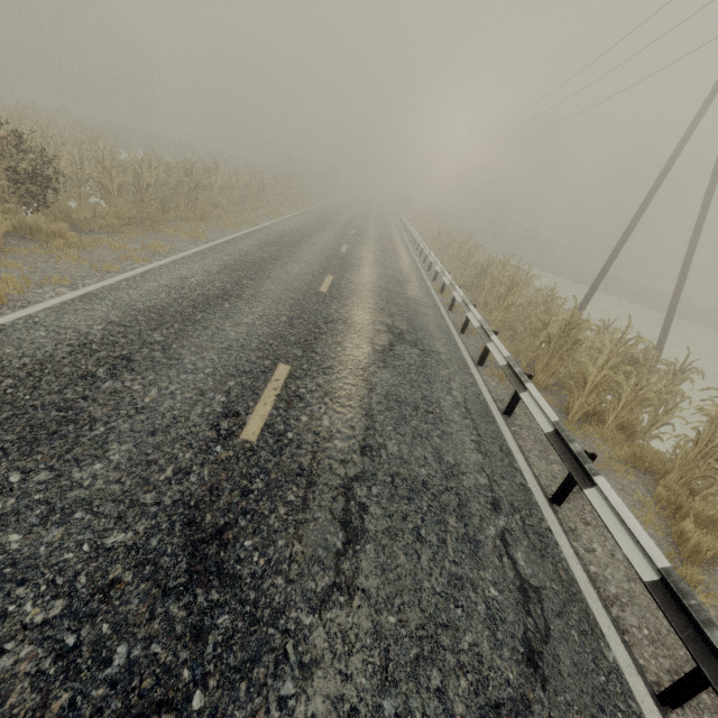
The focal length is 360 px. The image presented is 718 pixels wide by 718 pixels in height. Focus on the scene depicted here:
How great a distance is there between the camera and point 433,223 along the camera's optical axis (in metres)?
32.8

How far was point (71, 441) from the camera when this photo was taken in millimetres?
3238

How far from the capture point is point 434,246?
77.7 ft

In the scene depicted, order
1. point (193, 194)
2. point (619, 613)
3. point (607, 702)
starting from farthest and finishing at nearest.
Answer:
point (193, 194), point (619, 613), point (607, 702)

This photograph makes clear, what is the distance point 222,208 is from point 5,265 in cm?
1172

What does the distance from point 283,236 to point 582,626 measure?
1404 cm

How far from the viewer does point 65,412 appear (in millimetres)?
3527

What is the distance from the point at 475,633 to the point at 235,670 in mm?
1769

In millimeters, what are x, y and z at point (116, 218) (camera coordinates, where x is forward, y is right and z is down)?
(9984, -6755, -3916)

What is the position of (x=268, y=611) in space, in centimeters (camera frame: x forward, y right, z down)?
(247, -62, 174)

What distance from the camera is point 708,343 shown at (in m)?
26.8

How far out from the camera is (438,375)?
6758 mm

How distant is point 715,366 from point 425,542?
25129mm

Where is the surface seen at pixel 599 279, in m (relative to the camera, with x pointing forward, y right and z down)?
(14.23, 9.54, -3.14)

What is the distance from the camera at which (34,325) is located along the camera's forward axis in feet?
15.5

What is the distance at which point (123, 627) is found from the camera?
2.17m

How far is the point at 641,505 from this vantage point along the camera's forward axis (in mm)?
5270

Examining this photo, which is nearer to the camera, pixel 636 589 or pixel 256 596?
pixel 256 596

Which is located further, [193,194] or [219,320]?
[193,194]

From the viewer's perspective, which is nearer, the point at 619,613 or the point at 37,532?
the point at 37,532

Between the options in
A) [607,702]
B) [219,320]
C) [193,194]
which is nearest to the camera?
[607,702]
